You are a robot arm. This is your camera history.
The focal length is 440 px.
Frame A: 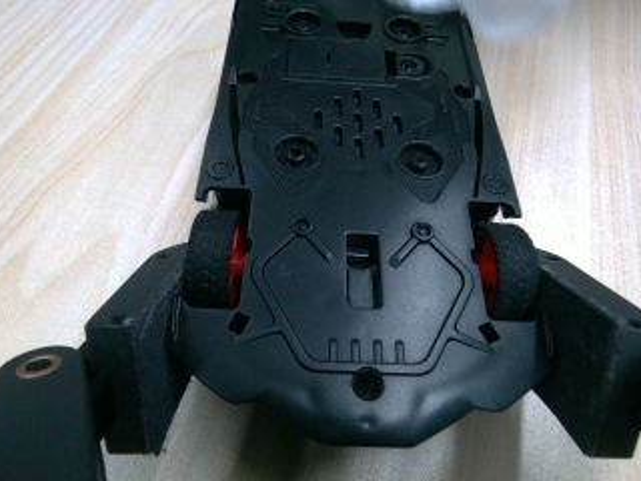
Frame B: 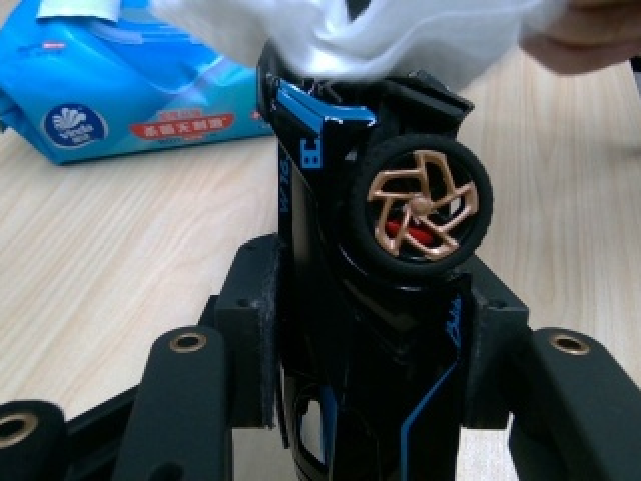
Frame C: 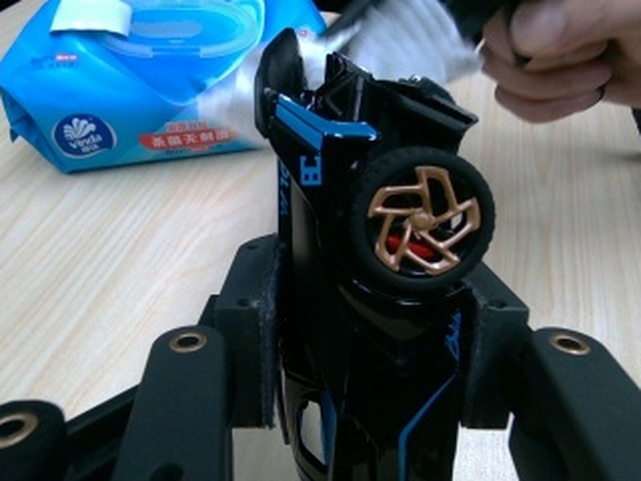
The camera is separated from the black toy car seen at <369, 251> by 0.070 m.
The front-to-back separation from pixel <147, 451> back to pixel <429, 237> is 0.023 m.
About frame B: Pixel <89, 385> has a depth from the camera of 0.187 m.
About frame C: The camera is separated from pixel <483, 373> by 0.075 m.
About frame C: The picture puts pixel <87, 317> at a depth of 0.213 m.
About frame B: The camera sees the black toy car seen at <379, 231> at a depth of 0.076 m.
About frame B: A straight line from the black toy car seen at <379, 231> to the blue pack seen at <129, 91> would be 0.219 m long.
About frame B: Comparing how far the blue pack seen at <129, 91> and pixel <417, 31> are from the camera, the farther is the blue pack seen at <129, 91>.
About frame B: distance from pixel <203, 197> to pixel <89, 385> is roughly 0.117 m
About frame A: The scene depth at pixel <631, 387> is 0.062 m.
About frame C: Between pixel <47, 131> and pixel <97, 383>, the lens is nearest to pixel <97, 383>.
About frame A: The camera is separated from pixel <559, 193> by 0.130 m.
